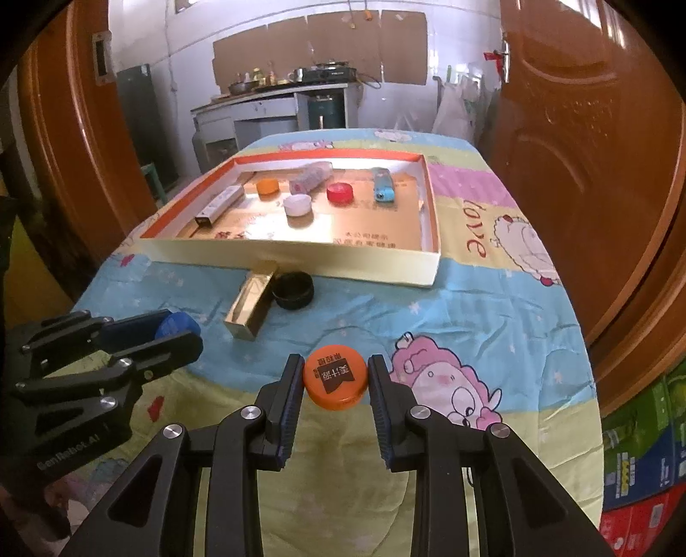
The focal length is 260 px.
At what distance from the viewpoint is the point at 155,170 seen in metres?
1.202

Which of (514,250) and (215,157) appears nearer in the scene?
(514,250)

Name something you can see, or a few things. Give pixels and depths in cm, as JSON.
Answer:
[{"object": "orange bottle cap", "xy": [335, 382], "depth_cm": 11.0}, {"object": "gold box", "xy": [253, 306], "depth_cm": 17.0}, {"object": "shallow cardboard tray", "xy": [299, 261], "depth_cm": 20.0}, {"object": "black cap", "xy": [294, 290], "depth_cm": 19.1}]

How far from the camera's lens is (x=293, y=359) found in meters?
0.115

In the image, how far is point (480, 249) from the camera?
8.71 inches

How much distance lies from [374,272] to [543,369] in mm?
143

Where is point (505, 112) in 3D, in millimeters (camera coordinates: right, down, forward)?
(608, -660, 647)

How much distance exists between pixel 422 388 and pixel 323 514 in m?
0.089

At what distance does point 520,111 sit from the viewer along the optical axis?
0.545 metres

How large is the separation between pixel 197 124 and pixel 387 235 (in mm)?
2139

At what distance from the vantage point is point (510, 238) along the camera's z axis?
9.12 inches

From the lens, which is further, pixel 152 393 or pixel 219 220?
pixel 219 220

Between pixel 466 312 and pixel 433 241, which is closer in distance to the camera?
pixel 466 312

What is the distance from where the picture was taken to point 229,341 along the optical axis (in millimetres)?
171

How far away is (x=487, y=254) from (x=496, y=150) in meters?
0.917

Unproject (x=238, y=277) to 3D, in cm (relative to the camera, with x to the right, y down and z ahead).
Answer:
(-8.5, -1.4, 21.5)

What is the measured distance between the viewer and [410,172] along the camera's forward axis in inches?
12.83

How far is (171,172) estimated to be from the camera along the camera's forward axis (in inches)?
87.27
